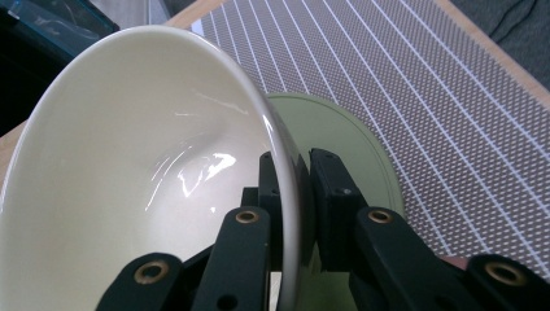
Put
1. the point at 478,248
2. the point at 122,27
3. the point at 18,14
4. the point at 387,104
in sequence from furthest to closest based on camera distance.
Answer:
the point at 122,27
the point at 18,14
the point at 387,104
the point at 478,248

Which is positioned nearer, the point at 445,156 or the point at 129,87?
the point at 445,156

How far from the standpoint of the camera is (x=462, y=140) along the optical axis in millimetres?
131

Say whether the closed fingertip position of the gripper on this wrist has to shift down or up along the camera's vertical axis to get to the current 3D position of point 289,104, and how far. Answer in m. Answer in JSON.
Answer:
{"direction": "up", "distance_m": 0.039}

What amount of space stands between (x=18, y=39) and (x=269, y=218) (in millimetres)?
1488

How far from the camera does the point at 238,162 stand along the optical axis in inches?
6.68

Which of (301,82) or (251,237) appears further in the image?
(301,82)

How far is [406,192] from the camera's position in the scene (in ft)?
0.43

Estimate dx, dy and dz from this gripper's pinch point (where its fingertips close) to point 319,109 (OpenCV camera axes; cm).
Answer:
(1.8, -3.4, 5.4)

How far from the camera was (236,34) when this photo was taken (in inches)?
9.28

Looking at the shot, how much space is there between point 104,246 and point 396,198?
0.570ft

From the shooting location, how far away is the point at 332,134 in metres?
0.16

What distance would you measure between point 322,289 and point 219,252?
73mm

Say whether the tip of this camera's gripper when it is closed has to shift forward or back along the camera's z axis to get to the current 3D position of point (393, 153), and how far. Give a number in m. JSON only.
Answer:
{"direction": "forward", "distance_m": 0.030}

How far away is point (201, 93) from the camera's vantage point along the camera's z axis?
0.16m

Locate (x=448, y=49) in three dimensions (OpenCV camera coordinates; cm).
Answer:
(9.4, -5.7, 15.2)

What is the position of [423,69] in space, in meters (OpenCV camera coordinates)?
(0.081, -0.047, 0.153)

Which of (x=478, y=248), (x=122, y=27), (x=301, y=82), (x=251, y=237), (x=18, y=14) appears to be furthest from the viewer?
(x=122, y=27)

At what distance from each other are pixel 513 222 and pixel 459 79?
0.07 metres

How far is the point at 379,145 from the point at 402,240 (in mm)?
88

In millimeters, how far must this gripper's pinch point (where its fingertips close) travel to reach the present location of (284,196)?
38

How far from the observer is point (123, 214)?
0.605ft

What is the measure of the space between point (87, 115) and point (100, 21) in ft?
6.04

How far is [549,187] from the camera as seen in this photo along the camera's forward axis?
0.365ft

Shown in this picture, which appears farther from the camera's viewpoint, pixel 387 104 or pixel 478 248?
pixel 387 104

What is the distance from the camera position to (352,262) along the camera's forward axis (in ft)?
0.24

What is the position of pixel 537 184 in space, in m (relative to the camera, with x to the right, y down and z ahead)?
(0.106, 0.012, 0.113)
